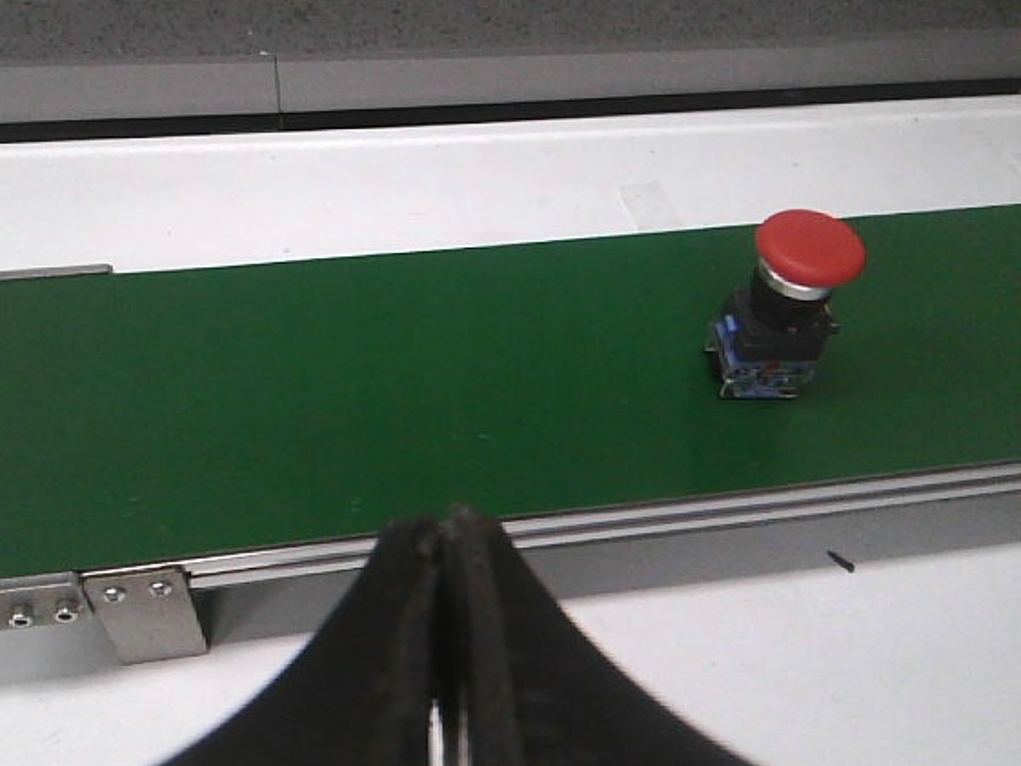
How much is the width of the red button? 3.8cm
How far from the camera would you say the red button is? 32.9cm
